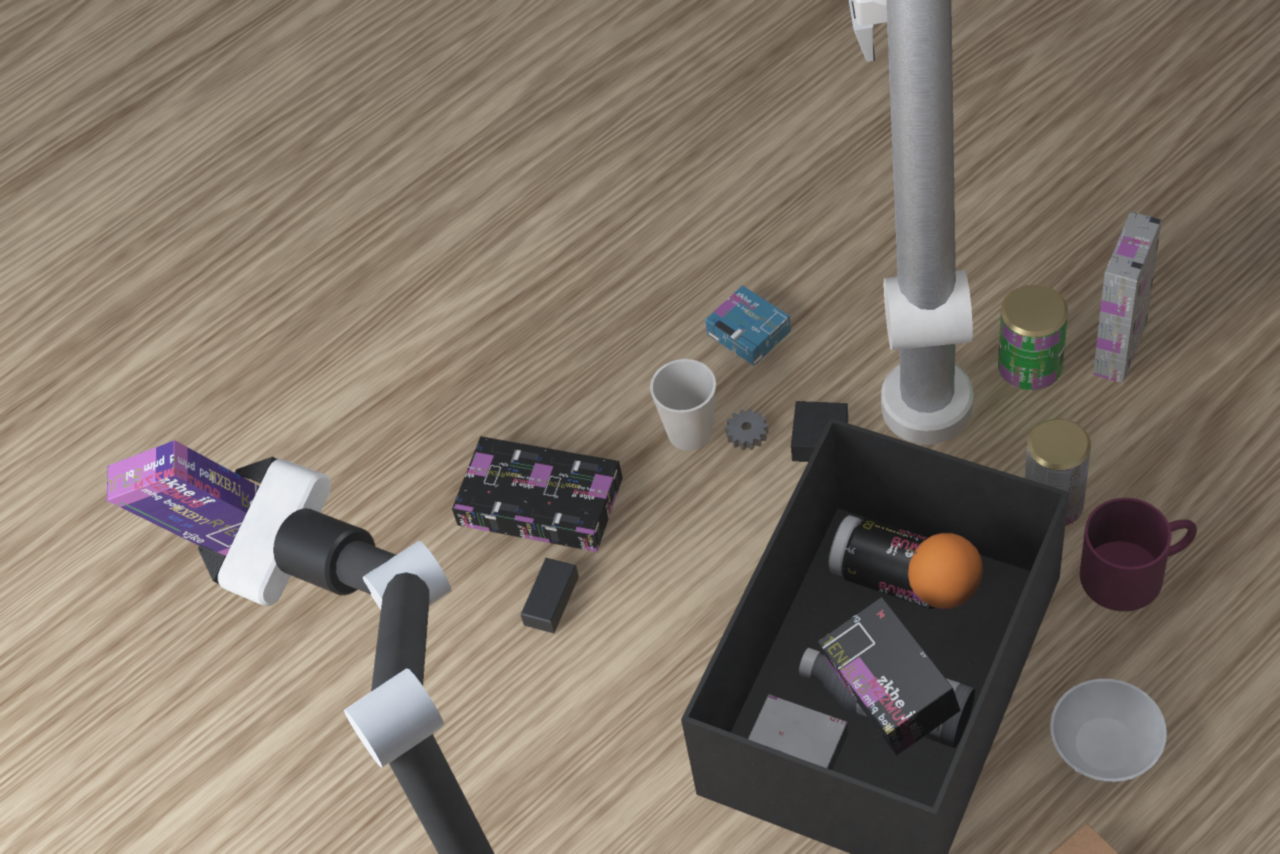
* **camera-to-gear @ column 744, row 423 distance:** 7.8ft
* **dist the can @ column 1032, row 337 to the box @ column 1126, row 296:** 0.4ft
* **straight-line distance the gear @ column 744, row 423 to the block @ column 549, row 595:** 1.0ft
* **the can @ column 1032, row 337 depth (from camera):** 7.5ft
* **distance from camera to pixel column 398, row 327:** 8.3ft
* **depth reading for the box @ column 1126, row 296:** 7.3ft
